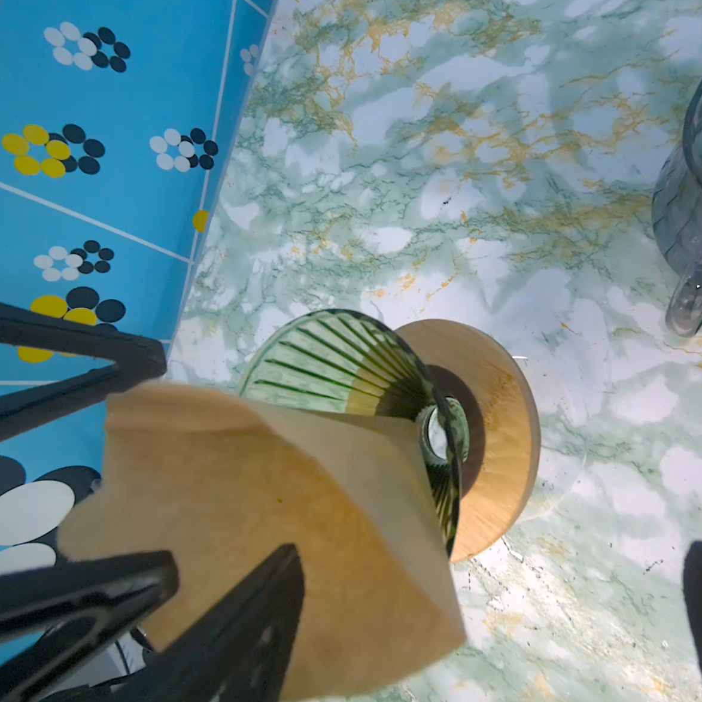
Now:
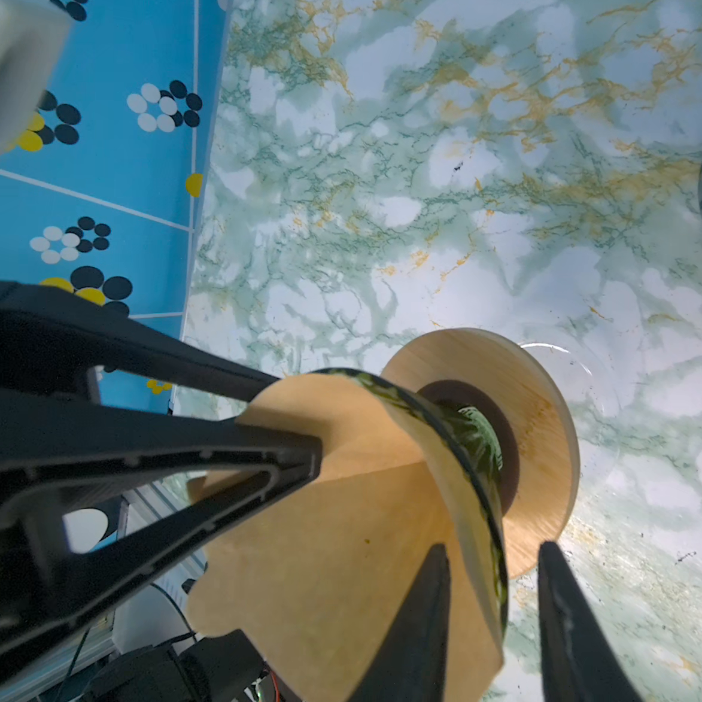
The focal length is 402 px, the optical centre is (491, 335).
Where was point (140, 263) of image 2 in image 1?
[137, 288]
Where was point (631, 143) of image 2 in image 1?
[596, 181]
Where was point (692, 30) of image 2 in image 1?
[644, 93]
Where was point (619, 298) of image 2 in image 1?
[587, 314]
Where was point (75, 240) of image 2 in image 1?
[78, 261]
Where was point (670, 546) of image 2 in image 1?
[638, 555]
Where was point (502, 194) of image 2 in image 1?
[484, 224]
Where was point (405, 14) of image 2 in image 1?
[407, 78]
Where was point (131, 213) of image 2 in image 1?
[136, 241]
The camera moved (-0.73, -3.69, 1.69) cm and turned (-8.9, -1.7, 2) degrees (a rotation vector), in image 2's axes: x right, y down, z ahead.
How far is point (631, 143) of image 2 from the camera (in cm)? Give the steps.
In image 1: (596, 181)
Lens distortion: small, but non-square pixels can throw off triangulation
Estimated depth ~ 24.5 cm
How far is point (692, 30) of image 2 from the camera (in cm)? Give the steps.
In image 1: (644, 93)
Lens distortion: small, but non-square pixels can throw off triangulation
Estimated depth ~ 22.7 cm
